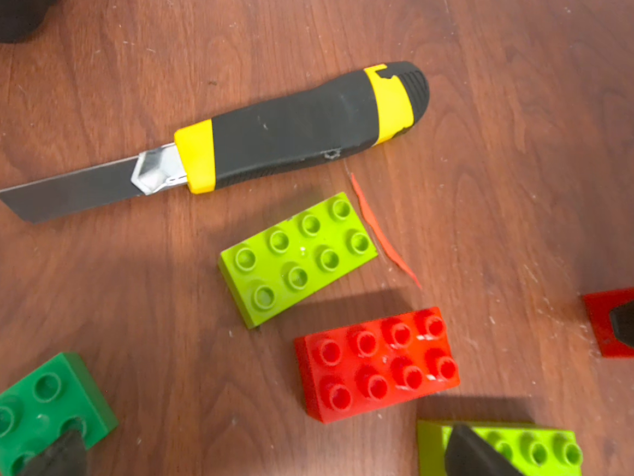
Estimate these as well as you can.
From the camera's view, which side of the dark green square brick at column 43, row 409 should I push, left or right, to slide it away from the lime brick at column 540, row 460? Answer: right
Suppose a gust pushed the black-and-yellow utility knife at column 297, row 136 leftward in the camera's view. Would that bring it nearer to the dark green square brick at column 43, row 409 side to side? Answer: yes
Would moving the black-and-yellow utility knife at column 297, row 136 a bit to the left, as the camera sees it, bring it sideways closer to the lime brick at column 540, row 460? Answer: no
